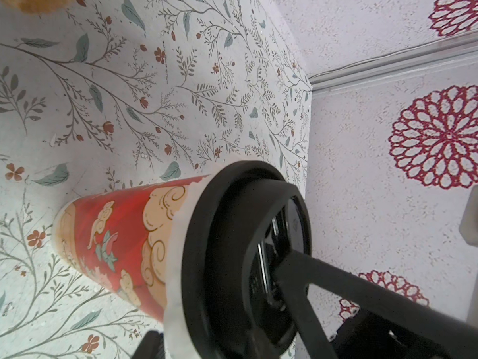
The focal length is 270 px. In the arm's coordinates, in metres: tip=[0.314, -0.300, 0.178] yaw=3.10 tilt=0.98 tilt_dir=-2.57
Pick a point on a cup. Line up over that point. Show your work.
Cup: at (115, 243)
Spot straight below the gripper: (35, 266)
Gap right in the picture ≈ 0.007 m
Gap up in the picture ≈ 0.025 m
Picture right, in the arm's axes = (cos(yaw), sin(yaw)) = (cos(3.10), sin(3.10)) = (-0.999, 0.042)
Picture up, in the arm's axes = (-sin(yaw), cos(yaw)) = (-0.042, -0.999)
Move = gap right × picture right + gap up × picture up = 0.007 × (-0.999, 0.042) + 0.025 × (-0.042, -0.999) = (-0.008, -0.025) m
New position = tip + move = (0.314, -0.300) + (-0.008, -0.025) = (0.306, -0.325) m
Length of the move = √((-0.008)² + (-0.025)²) = 0.026 m
Already lined up (within 0.02 m)? 0.026 ≥ 0.02, so no
